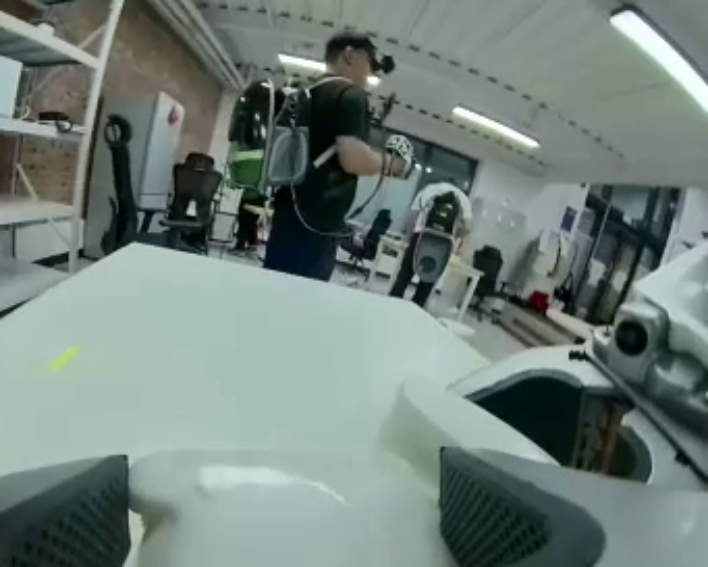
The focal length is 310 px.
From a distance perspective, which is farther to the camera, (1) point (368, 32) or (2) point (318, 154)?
(1) point (368, 32)

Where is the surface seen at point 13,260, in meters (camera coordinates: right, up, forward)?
(-2.316, 0.217, 1.414)

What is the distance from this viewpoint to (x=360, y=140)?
1067 millimetres

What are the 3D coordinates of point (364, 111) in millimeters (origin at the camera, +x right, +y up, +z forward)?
(51, 618, 1070)

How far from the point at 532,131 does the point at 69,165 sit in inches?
230.69

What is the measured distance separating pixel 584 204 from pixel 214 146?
7540 millimetres

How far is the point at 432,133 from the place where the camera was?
531.6 centimetres

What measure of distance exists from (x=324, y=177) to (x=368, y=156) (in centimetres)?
17.0

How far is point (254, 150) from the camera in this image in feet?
3.22

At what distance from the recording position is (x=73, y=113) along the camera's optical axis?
1752 millimetres

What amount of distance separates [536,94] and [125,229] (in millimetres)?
4546

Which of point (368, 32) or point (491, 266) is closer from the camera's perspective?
point (368, 32)

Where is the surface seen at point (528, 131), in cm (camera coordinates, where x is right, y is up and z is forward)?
(276.6, 236.9, 453.2)

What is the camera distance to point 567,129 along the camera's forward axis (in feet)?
12.95

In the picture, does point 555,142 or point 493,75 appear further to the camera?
point 555,142

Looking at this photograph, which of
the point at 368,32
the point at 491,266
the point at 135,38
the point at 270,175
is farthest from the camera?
the point at 491,266

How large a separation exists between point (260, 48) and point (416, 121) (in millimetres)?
2785

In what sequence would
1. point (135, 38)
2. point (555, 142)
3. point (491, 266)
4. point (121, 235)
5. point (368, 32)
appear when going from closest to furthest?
1. point (121, 235)
2. point (135, 38)
3. point (368, 32)
4. point (555, 142)
5. point (491, 266)

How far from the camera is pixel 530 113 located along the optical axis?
387.7cm

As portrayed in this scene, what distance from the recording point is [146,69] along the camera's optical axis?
2568 millimetres

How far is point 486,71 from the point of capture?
3.35 meters

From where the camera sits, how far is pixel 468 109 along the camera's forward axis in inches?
152.08

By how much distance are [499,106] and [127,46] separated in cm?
451.9
